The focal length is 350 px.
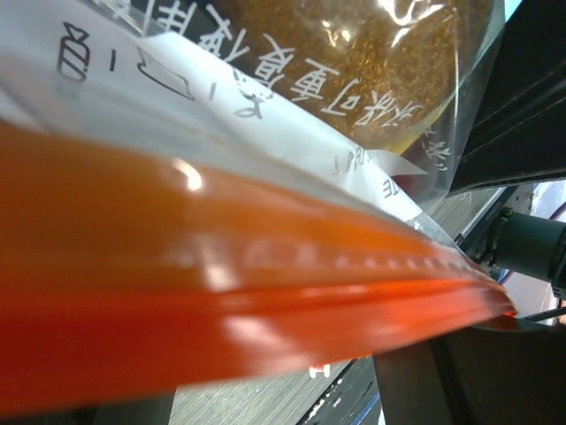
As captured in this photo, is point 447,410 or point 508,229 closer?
point 447,410

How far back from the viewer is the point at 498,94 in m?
0.07

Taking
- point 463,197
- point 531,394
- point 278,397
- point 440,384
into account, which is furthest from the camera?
point 463,197

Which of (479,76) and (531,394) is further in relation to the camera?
(479,76)

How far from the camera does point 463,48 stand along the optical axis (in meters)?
0.07

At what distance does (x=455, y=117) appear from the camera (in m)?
0.08

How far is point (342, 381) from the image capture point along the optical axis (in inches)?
10.50

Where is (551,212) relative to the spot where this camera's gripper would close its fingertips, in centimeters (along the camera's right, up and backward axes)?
(41.3, 1.9, -37.6)

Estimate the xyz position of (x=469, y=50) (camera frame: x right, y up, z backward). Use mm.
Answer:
(40, 35, -73)

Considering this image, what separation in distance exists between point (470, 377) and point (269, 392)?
7.02 inches

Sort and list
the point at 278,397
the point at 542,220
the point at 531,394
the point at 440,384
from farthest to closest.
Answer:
1. the point at 542,220
2. the point at 278,397
3. the point at 440,384
4. the point at 531,394

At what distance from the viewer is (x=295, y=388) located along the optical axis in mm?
231

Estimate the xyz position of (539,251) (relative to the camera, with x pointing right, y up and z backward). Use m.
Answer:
(0.251, -0.036, -0.337)

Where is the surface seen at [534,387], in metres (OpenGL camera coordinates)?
(0.037, -0.026, -0.051)

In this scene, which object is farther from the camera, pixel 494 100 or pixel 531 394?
pixel 494 100

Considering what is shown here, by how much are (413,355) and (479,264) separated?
342mm

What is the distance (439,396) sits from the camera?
0.07m

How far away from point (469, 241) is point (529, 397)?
33.8 centimetres

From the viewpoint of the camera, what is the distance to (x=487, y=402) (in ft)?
0.20

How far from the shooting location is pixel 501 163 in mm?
78

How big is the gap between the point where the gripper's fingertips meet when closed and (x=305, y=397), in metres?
0.14

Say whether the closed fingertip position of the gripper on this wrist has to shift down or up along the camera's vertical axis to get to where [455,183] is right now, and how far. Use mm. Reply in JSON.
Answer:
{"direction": "up", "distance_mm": 25}

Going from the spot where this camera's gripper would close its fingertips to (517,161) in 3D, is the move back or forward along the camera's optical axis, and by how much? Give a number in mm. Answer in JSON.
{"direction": "back", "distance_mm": 75}

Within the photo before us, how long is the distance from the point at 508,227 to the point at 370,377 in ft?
0.72

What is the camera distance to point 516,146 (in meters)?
0.07

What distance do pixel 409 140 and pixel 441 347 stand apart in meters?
0.05

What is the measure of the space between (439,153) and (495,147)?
13 mm
